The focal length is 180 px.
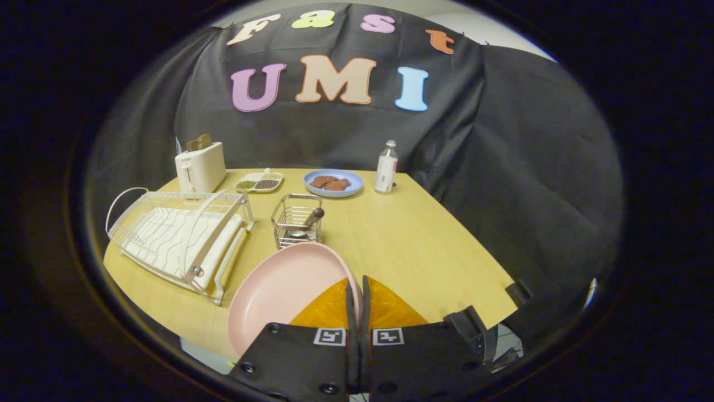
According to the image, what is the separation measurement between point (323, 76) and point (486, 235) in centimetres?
121.3

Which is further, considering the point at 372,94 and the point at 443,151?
the point at 443,151

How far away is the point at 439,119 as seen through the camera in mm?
785

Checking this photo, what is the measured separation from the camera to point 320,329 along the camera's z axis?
0.065 meters

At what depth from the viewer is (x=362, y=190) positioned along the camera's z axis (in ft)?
2.100

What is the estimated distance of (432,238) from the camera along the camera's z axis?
46.0 centimetres

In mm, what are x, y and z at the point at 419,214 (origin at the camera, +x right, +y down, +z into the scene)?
(188, 21, 558)

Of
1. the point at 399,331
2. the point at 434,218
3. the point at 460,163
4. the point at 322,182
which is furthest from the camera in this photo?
the point at 460,163

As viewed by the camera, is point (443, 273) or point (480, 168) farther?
point (480, 168)

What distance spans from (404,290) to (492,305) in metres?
0.220

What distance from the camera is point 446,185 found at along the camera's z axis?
1.009 m

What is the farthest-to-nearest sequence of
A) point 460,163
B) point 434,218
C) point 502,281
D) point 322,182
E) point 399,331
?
point 460,163, point 322,182, point 434,218, point 502,281, point 399,331

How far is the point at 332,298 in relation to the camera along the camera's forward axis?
0.347 ft

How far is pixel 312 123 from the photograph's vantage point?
29.74 inches

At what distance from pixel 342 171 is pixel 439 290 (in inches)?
22.12

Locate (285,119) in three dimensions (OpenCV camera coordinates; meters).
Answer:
(-0.353, -0.480, 0.719)

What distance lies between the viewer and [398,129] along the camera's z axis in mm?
820

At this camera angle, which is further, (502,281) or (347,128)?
(347,128)

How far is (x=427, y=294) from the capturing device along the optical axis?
0.303m

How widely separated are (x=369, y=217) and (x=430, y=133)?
0.681 metres

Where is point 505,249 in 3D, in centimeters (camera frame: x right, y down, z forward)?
(71.5, 23.5, 66.6)

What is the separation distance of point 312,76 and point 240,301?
95.4 centimetres

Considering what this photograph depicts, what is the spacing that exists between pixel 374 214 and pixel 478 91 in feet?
3.434
